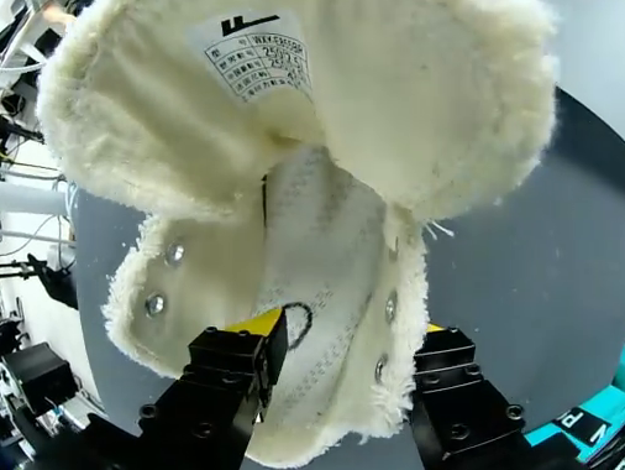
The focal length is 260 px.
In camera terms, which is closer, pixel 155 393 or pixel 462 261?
pixel 462 261

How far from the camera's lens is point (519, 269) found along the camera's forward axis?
0.471ft

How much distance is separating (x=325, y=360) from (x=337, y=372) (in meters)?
0.01

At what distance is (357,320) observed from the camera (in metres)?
0.15

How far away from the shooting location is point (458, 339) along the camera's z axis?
7.6 centimetres

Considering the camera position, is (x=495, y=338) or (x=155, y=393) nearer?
(x=495, y=338)

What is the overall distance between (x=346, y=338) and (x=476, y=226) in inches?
4.28

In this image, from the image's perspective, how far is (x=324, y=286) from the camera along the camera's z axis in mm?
149

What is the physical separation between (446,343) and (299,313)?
0.297 ft

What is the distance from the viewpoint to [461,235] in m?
0.15

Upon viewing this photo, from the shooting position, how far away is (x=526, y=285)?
14.3cm

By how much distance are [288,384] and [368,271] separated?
8.9 centimetres

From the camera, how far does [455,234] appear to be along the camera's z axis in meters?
0.15

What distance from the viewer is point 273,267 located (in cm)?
15.1

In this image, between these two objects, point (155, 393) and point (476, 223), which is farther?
point (155, 393)

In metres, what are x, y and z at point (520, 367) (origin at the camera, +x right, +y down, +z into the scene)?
(0.168, 0.116, 0.144)

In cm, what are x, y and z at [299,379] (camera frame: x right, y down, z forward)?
(-1.0, 9.1, 14.8)

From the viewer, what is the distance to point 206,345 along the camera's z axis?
0.263ft

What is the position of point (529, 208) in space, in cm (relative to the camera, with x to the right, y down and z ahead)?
(15.7, -1.7, 14.2)

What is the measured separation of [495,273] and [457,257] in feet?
0.12

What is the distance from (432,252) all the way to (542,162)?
12.4 centimetres
